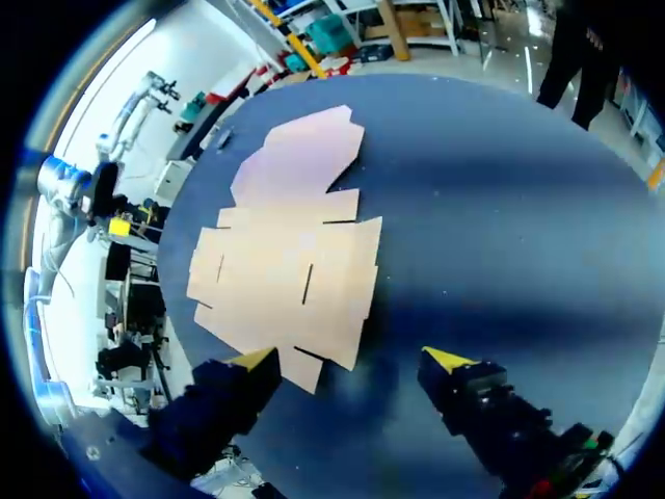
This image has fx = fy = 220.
### I want the one farther from the camera, the cardboard at [286, 260] or the point at [452, 289].
The cardboard at [286, 260]

### Compute the depth of the point at [391, 217] in camera coordinates. Report lengths in m.
0.212 meters

### quick q: the point at [515, 334] farther from cam than the point at [387, 413]?
No

### For this image, determine the depth of the point at [267, 243]. Report lengths in m.
0.277 meters

### What is the Euclidean distance between the cardboard at [286, 260] and the point at [387, 413] (m)?
0.201 meters

### Along the viewing direction, how far away is the point at [404, 254] (m)?
0.198 meters

